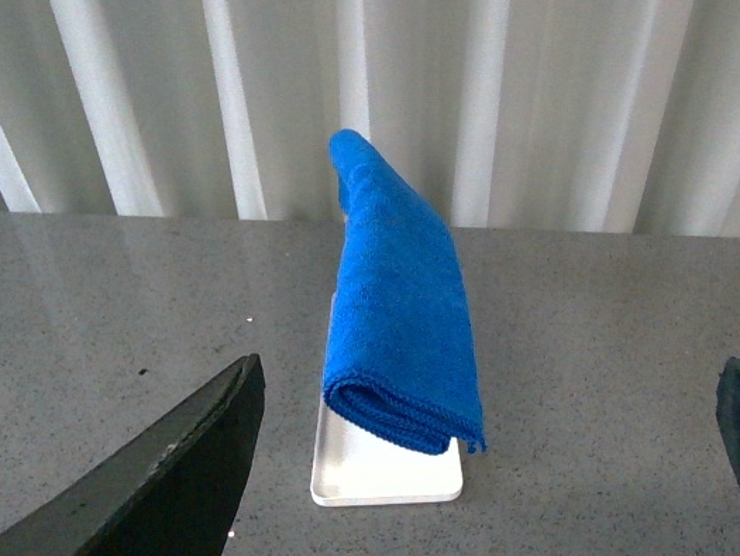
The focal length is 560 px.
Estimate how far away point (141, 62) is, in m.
0.629
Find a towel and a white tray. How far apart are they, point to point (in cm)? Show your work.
Towel: at (402, 297), depth ≈ 32.1 cm
White tray: at (392, 483), depth ≈ 39.5 cm
Gap across the image ≈ 13.6 cm
Depth gap = 39.5 - 32.1 = 7.4 cm
Total distance = √(gap across the image² + depth gap²) = √(13.6² + 7.4²) = 15.5 cm
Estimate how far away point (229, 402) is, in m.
0.084
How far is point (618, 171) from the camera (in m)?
0.695
